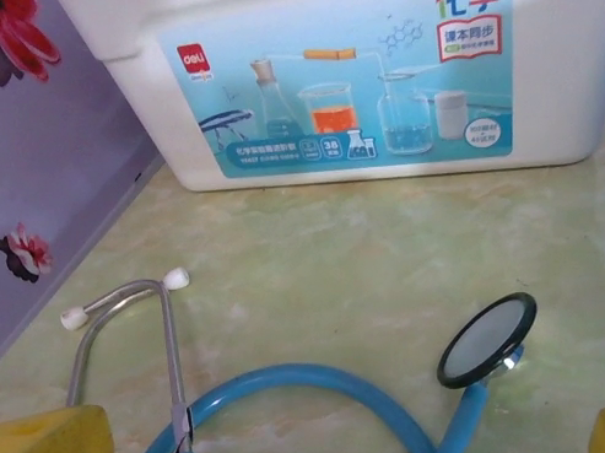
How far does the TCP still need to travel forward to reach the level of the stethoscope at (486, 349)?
Around 61mm.
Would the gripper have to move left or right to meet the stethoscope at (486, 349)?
Right.
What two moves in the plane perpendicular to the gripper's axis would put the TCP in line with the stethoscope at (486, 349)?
47mm to the right, then 38mm down.
